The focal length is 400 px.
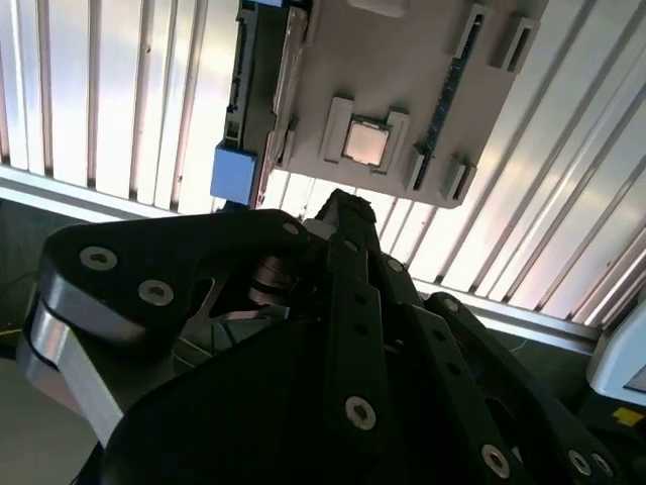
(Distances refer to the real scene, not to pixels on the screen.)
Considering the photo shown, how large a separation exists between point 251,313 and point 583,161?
0.361 m

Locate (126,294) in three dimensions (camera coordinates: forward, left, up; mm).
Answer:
(72, 35, -10)

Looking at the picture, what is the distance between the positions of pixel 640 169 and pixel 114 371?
44.1cm

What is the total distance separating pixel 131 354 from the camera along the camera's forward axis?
72mm

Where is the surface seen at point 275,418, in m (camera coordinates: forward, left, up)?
(0.068, 0.008, -0.031)

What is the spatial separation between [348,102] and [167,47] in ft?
0.503

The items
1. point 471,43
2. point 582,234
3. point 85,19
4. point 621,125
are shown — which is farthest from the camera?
point 582,234

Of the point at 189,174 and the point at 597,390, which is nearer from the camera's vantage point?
the point at 189,174

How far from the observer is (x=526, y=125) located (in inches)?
13.42

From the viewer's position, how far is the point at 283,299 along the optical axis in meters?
0.116

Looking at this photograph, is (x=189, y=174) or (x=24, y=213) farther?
(x=24, y=213)

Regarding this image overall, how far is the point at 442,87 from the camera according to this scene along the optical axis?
0.320 meters

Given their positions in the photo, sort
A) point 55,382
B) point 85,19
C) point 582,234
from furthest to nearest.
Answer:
point 582,234
point 85,19
point 55,382

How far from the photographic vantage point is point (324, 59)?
1.022ft

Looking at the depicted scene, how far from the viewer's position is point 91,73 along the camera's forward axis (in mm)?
332

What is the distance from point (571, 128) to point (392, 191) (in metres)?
0.161

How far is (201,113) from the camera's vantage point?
1.133 ft

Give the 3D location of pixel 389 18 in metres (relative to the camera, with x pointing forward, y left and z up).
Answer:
(0.298, -0.051, 0.166)

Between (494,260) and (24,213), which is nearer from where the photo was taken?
(494,260)

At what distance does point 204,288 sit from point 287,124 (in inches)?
8.54

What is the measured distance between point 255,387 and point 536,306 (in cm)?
44.6

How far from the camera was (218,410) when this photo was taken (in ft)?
0.212

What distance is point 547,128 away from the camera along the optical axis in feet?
1.120
